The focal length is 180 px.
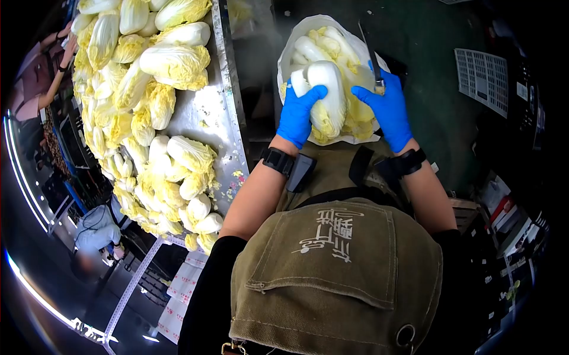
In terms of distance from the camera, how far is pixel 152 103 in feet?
1.153

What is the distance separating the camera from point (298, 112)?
0.298 m

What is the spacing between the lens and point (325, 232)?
0.566 feet

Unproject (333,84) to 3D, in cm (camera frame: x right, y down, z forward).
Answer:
(9.7, -15.7, 26.5)

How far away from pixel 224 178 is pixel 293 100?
0.329 metres

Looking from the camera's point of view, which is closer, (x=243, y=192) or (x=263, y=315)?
(x=263, y=315)

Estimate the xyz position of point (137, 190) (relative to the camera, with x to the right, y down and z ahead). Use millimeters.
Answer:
(-626, 52, 653)

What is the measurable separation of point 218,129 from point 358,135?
406mm

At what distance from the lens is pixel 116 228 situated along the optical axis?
797 millimetres

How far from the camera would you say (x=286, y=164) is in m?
0.327

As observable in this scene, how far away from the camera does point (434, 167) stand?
1037mm

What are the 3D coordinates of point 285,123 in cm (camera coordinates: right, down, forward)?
(1.8, -9.8, 31.5)

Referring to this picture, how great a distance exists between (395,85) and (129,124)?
0.655 m

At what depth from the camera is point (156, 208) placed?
2.214 feet

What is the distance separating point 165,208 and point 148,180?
0.599 feet

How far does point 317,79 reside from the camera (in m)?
0.269

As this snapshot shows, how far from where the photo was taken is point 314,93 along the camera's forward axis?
0.904ft

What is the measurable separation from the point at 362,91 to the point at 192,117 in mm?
413

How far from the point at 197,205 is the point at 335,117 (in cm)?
50.2
